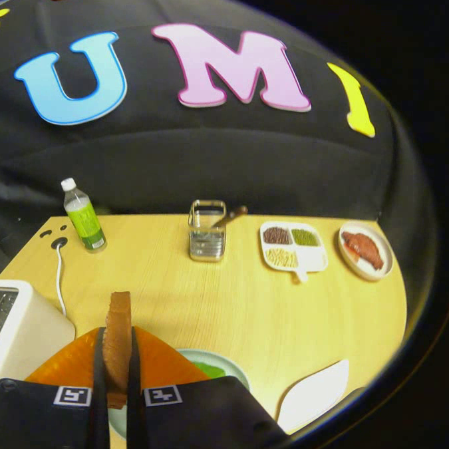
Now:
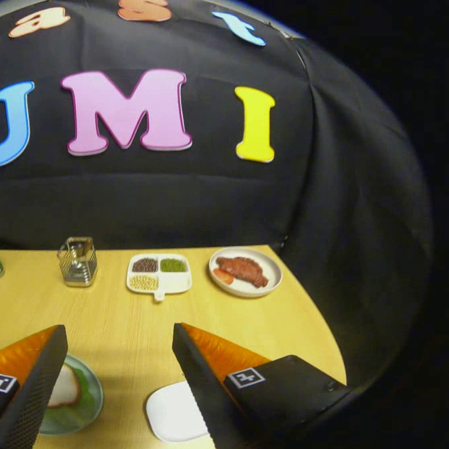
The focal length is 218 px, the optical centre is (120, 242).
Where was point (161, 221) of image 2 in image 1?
[283, 187]
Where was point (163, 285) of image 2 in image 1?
[302, 262]
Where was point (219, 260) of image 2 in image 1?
[344, 235]
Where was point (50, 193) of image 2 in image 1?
[161, 149]
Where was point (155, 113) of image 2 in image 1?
[269, 71]
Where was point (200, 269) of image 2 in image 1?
[330, 244]
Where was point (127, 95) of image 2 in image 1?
[234, 50]
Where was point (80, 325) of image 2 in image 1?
[218, 311]
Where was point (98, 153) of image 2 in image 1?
[215, 106]
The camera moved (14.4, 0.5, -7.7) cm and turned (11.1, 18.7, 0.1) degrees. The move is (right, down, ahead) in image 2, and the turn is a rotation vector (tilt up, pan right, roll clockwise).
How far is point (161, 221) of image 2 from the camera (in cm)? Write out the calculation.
Same point in image 1: (283, 187)
Lens distortion: too large to triangulate
Depth by eye ≈ 67.7 cm
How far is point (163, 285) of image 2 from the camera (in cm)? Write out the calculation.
Same point in image 1: (302, 262)
Lens distortion: too large to triangulate
Depth by eye ≈ 49.0 cm
